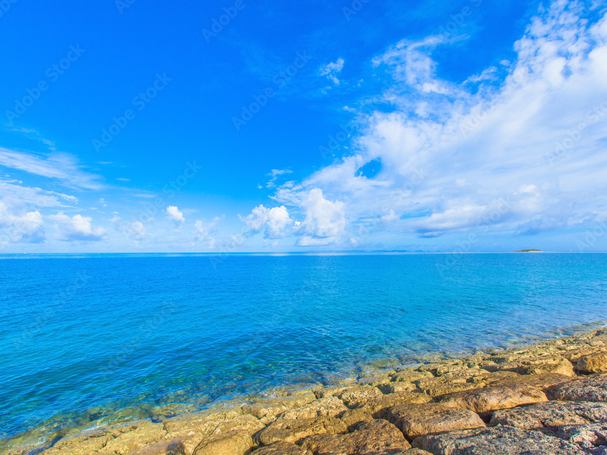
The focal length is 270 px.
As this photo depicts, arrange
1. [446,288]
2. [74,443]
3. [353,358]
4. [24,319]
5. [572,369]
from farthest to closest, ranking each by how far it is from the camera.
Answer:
[446,288], [24,319], [353,358], [572,369], [74,443]

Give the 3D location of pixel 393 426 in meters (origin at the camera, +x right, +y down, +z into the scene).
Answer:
(3.83, 8.49, 11.40)

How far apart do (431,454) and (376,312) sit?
3485 cm

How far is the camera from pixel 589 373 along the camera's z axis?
16.4 meters

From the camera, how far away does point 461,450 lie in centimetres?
860

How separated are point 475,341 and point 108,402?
3314 centimetres

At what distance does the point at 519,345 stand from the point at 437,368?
13.1m

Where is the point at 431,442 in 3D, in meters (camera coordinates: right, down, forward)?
(4.59, 7.75, 9.61)

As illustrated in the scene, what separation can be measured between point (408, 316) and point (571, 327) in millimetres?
18779

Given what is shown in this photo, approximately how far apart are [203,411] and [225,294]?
4627 cm

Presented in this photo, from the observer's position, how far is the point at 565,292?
55.6 m

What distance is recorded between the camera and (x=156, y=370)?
23832 millimetres

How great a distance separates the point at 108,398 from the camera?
19535 mm

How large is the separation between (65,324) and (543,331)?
6042 centimetres

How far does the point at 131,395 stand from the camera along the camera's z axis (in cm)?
1979

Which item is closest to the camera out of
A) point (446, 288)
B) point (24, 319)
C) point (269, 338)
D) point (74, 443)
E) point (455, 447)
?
point (455, 447)

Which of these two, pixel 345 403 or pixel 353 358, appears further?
pixel 353 358

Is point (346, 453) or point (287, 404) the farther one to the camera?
point (287, 404)

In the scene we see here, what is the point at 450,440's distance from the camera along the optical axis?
9.24 metres

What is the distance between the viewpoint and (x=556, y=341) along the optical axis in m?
26.8

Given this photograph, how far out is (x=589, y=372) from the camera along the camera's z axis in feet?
53.9

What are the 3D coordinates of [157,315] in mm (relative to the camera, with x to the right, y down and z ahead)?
(-22201, 13674, 42380)
